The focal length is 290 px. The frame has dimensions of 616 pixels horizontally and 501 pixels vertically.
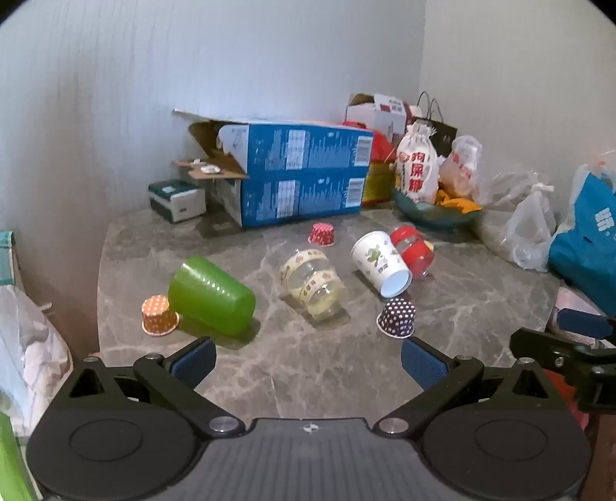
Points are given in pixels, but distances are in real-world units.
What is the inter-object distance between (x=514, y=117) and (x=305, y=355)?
101.0cm

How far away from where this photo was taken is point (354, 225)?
604 mm

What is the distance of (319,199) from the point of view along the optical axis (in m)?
0.601

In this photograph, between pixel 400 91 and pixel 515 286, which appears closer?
pixel 515 286

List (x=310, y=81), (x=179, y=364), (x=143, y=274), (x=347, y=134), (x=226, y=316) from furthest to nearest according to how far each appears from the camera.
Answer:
(x=310, y=81) > (x=347, y=134) > (x=143, y=274) > (x=226, y=316) > (x=179, y=364)

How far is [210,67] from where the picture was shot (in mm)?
534

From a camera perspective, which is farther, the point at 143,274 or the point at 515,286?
the point at 515,286

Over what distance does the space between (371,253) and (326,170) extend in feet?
0.864

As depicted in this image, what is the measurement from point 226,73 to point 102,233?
1.644 feet

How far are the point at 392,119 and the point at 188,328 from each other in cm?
82.9

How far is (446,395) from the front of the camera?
66 millimetres

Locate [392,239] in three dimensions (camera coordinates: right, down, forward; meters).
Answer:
(0.134, -0.054, 0.438)

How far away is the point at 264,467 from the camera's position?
0.143 feet

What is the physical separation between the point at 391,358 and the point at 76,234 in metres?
0.721

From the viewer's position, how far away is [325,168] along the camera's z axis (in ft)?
1.857

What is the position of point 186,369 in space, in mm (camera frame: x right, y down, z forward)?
(-47, 37, 101)

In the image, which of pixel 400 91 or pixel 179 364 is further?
pixel 400 91

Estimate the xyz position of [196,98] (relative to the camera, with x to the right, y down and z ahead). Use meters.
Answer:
(-0.266, -0.420, 0.560)

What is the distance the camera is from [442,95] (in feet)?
2.845

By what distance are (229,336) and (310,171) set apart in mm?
377

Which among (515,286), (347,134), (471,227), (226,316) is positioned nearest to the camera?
(226,316)

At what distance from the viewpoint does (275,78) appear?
64.0 centimetres

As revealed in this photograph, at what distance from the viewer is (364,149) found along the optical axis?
0.597 metres
